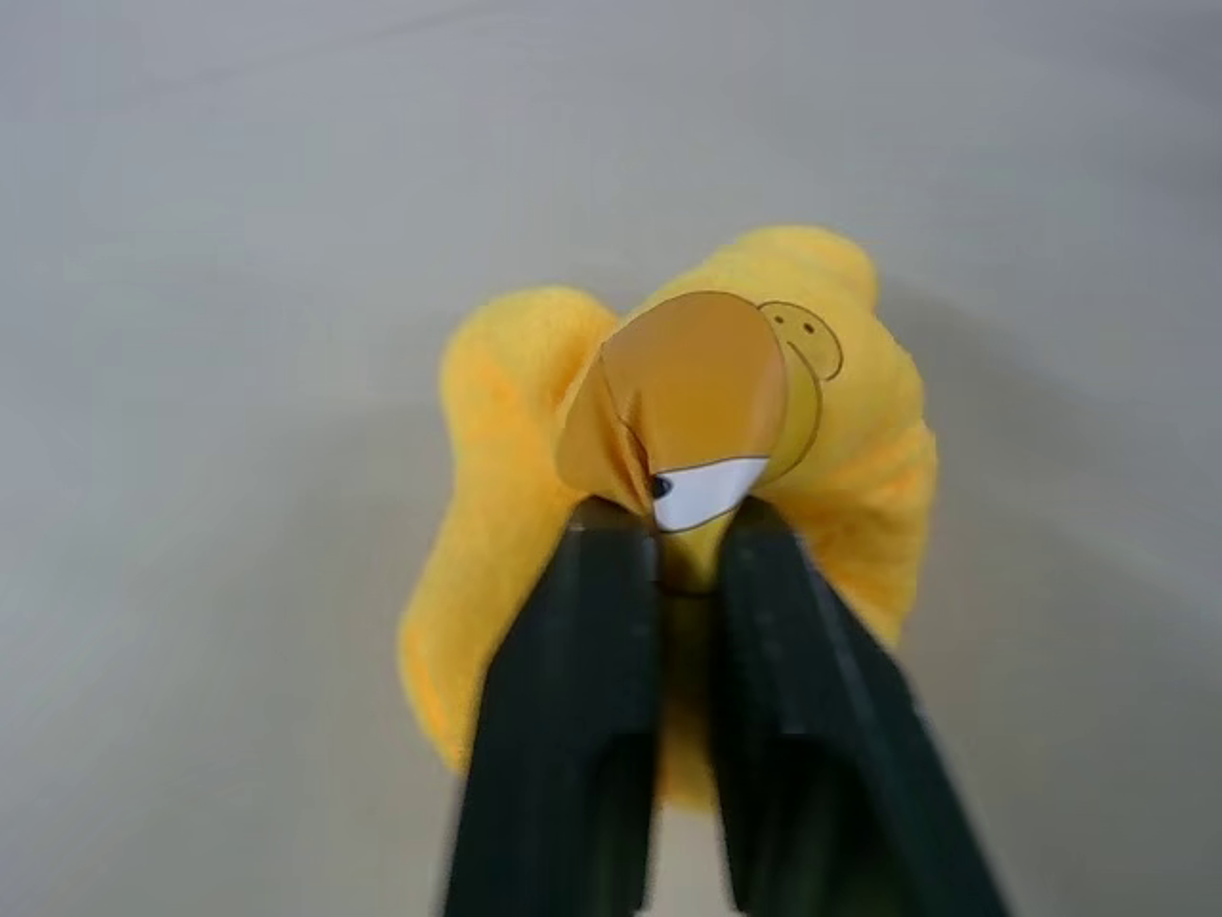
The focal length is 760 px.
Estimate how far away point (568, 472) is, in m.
0.090
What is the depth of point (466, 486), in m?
0.113
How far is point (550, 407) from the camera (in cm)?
10.9
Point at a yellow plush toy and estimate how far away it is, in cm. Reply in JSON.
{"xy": [757, 381], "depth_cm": 8.5}
